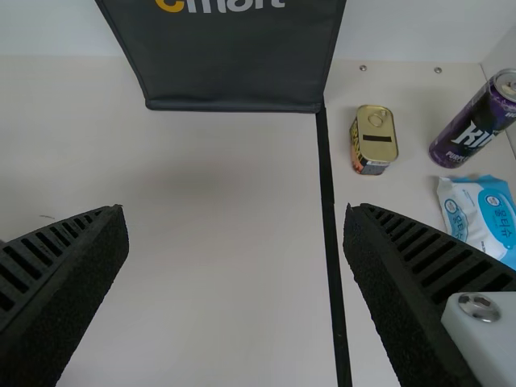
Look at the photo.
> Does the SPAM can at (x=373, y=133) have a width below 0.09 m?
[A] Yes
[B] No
A
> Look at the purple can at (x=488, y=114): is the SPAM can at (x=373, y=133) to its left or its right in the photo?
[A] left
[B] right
A
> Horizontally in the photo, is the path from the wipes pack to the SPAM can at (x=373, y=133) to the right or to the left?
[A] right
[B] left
B
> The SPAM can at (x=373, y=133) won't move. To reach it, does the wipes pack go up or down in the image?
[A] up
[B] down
A
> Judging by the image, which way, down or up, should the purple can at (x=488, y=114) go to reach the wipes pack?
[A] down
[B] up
A
